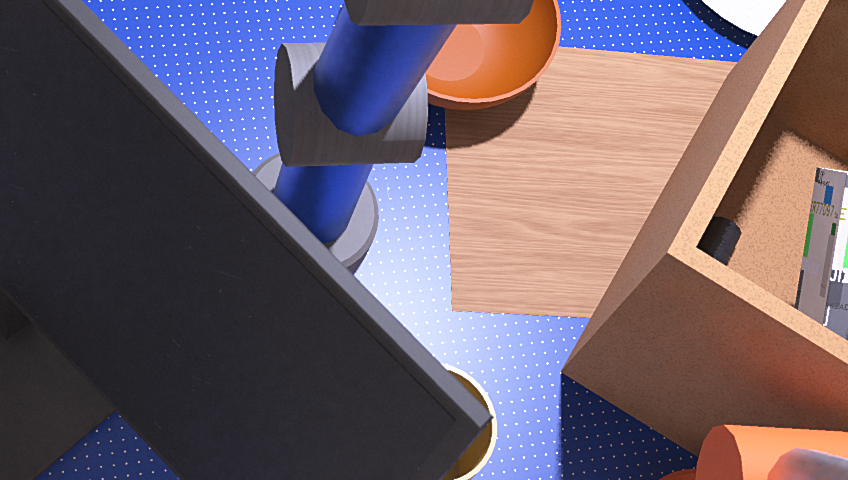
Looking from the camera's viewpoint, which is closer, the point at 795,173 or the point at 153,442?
the point at 153,442

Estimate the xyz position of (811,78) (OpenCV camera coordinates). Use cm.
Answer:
(29.3, -12.2, 121.5)

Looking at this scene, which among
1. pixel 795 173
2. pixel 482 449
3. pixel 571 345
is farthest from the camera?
pixel 795 173

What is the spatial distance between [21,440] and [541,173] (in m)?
0.43

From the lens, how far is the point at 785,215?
1.24m

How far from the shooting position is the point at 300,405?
2.257 ft

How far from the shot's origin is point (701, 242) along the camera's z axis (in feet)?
3.90

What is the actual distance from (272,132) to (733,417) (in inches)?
15.29

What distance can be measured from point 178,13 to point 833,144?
1.700 ft

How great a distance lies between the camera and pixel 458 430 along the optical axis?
582 mm

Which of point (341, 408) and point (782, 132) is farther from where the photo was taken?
point (782, 132)

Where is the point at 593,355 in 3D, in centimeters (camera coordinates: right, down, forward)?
(11.7, 7.9, 110.4)

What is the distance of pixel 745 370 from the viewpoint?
39.98 inches

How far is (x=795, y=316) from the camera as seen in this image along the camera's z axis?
37.56 inches

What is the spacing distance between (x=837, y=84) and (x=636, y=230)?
0.611 ft

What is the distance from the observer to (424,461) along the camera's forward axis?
626 mm

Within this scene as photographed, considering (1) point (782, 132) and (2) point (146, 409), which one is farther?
(1) point (782, 132)

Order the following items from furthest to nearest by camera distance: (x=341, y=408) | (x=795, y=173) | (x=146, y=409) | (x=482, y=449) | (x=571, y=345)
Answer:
(x=795, y=173)
(x=571, y=345)
(x=482, y=449)
(x=146, y=409)
(x=341, y=408)

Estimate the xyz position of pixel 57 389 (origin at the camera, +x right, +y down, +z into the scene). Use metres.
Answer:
(-0.241, 0.098, 1.056)

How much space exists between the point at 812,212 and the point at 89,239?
1.770 feet

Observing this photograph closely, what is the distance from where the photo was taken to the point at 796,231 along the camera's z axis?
123.5 centimetres

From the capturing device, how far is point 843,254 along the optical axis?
1.04m

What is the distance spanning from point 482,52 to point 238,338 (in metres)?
0.59
